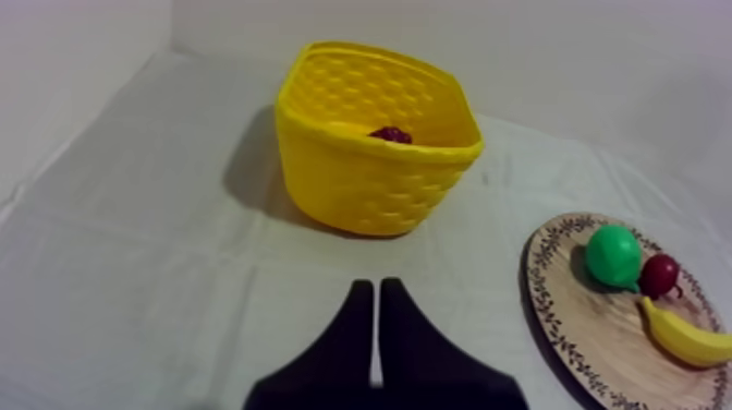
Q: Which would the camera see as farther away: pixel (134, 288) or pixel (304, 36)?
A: pixel (304, 36)
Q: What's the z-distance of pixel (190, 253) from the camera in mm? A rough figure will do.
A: approximately 344 millimeters
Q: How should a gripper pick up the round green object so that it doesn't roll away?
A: Grip gently around its middle.
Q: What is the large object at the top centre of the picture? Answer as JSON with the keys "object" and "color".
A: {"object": "basket", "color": "yellow"}
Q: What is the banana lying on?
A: The banana is lying on a round wooden plate with a patterned rim.
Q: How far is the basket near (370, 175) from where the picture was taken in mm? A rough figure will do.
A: approximately 348 millimeters
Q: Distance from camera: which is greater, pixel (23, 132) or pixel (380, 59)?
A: pixel (380, 59)
